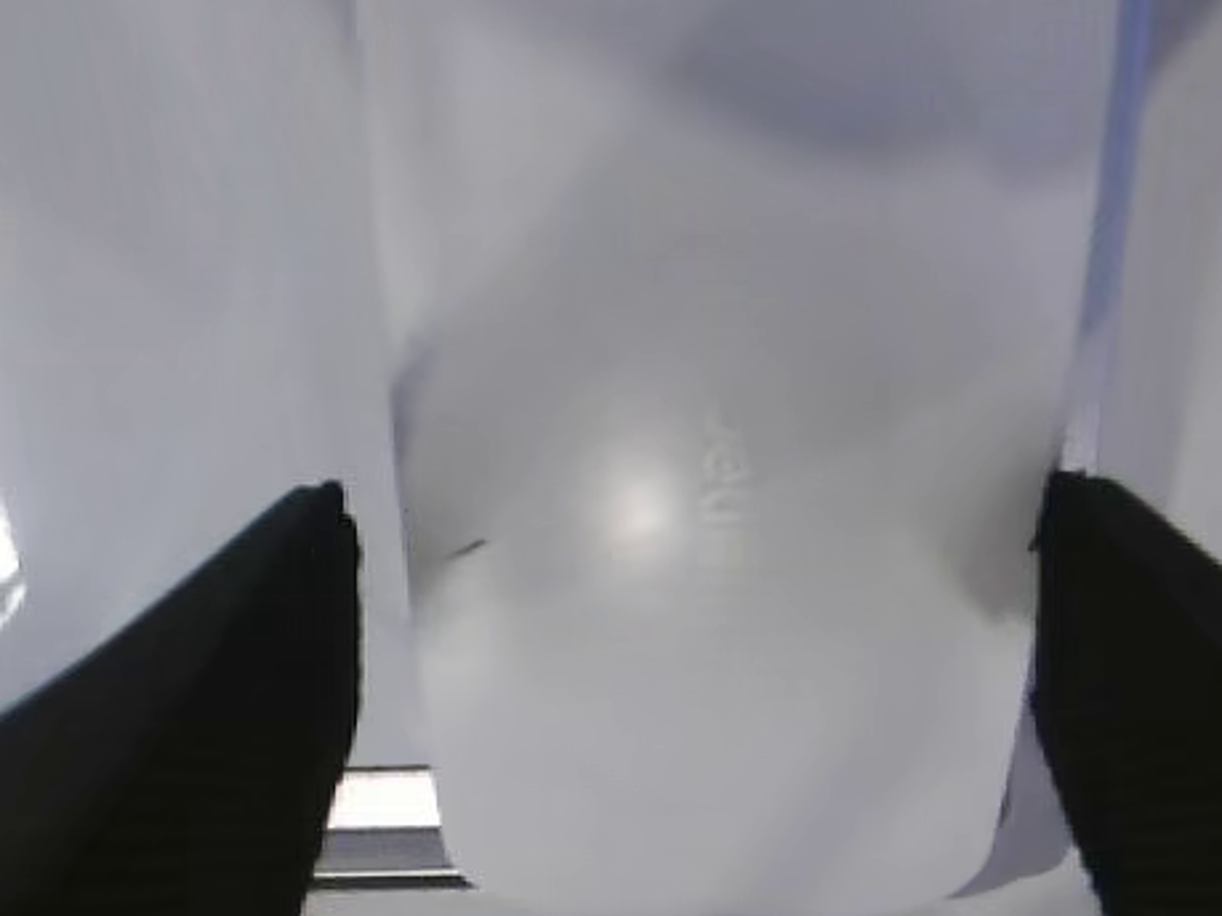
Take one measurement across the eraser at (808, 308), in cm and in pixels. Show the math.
Actual size ~ 6.0 cm
Edge pixels: (390, 308), (1079, 308)
Apparent size = 1079 - 390 = 689 px
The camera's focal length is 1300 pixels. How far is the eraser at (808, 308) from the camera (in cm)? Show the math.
Distance = focal length * actual size / apparent size = 1300 * 6.0 / 689 = 11.3 cm
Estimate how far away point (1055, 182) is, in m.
0.109
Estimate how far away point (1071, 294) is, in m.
0.113
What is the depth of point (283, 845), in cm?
10.1
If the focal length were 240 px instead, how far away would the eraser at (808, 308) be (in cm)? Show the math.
Distance = focal length * actual size / apparent size = 240 * 6.0 / 689 = 2.1 cm
